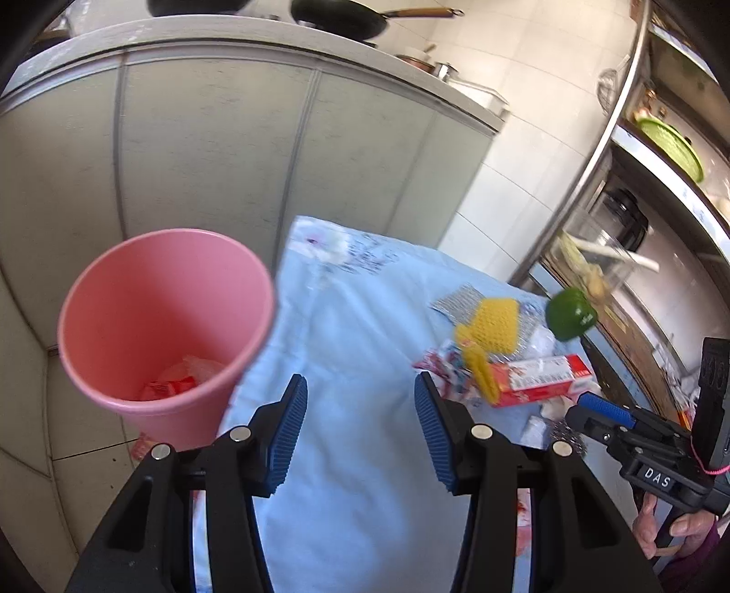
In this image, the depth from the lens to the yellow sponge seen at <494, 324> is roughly 11.9 inches.
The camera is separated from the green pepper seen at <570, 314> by 14.1 inches.
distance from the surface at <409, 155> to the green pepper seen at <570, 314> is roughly 25.0 inches
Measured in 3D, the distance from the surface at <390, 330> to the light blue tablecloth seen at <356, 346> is 1.8 inches.
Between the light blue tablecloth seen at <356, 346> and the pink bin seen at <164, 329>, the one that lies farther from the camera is the pink bin.
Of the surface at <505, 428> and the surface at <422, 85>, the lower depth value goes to the surface at <505, 428>.
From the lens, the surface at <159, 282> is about 11.4 inches away.
